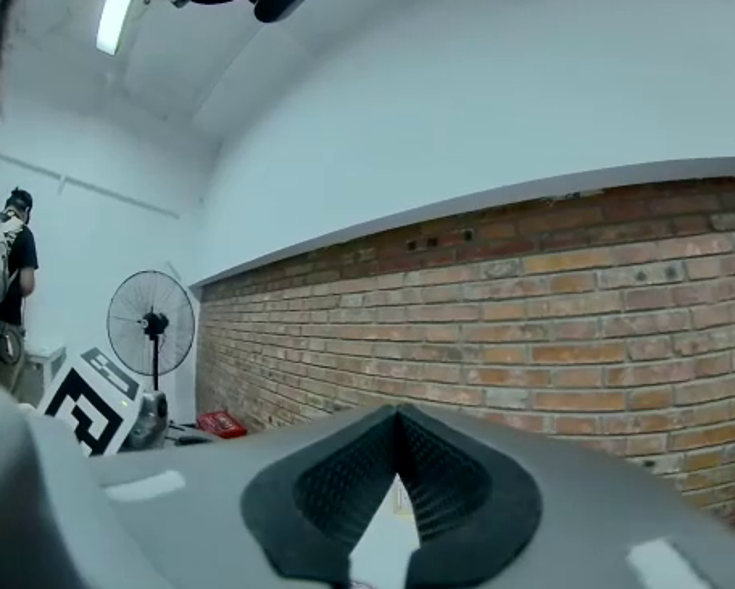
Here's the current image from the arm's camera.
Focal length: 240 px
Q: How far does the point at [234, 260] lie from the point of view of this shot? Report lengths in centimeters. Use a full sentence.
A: The range from the camera to the point at [234, 260] is 144.2 cm.
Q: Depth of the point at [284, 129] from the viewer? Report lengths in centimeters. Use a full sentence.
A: The depth of the point at [284, 129] is 137.2 cm.
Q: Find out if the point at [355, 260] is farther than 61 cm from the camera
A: Yes.
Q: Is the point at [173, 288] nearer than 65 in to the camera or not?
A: No.
